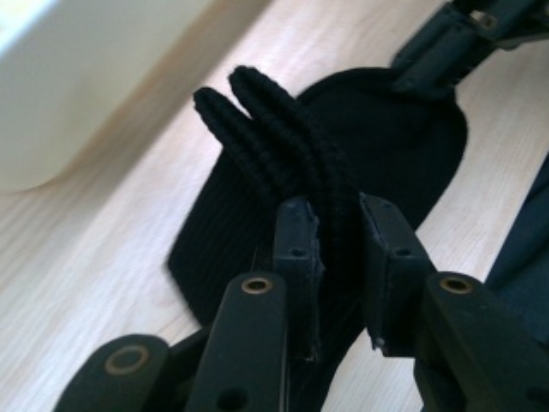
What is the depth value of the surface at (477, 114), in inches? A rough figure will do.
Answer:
~8 inches
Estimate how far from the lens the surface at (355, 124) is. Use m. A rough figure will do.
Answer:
~0.18 meters
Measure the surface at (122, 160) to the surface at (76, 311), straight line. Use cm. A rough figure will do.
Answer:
~7 centimeters
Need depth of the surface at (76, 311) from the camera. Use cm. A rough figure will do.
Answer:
~16 centimeters
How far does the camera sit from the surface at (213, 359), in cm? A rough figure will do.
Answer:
~5 centimeters
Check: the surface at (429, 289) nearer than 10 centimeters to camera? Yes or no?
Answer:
yes
